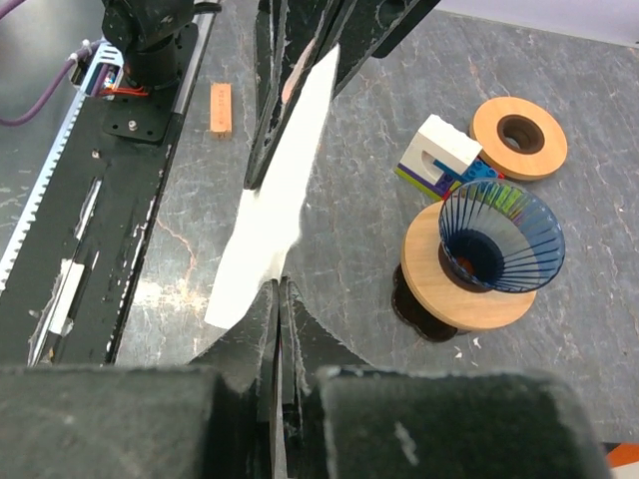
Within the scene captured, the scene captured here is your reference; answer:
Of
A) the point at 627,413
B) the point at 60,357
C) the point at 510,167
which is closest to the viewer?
the point at 60,357

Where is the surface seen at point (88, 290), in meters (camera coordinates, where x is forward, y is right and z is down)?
(0.403, -0.226, 0.050)

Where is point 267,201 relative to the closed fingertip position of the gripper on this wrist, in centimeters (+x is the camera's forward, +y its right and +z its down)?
(1.1, -0.6, -3.2)

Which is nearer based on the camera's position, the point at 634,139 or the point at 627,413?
the point at 627,413

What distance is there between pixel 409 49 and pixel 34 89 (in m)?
0.495

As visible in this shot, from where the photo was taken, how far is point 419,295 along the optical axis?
366 millimetres

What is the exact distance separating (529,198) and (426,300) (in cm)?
11.5

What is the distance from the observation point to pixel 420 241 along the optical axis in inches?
15.00

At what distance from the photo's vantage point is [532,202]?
35.7 centimetres

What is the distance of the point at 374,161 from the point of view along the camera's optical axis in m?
0.530

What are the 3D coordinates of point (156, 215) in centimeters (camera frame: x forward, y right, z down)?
(45.1, -17.6, -2.6)

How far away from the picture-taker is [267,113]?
0.157 m

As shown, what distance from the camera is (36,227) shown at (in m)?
0.417

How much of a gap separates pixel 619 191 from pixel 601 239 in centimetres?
8.5

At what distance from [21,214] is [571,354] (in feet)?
1.934

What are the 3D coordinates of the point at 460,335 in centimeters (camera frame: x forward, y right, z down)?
(45.5, 14.4, 9.9)

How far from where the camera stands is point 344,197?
1.642 feet

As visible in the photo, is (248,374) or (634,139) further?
(634,139)

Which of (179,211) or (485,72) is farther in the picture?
(485,72)

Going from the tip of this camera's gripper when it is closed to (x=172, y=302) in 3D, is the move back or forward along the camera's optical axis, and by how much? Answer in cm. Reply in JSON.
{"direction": "forward", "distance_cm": 26.6}

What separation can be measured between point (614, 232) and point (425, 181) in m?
0.244

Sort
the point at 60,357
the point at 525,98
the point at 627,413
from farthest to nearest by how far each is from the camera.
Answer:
the point at 525,98 > the point at 627,413 > the point at 60,357

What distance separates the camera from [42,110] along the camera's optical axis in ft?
1.562

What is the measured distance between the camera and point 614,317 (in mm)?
497

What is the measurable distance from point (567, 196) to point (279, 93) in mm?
522

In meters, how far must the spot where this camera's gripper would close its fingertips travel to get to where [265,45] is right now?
0.106

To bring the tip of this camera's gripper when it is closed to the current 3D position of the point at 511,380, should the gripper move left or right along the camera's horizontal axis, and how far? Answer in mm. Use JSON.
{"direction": "right", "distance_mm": 29}
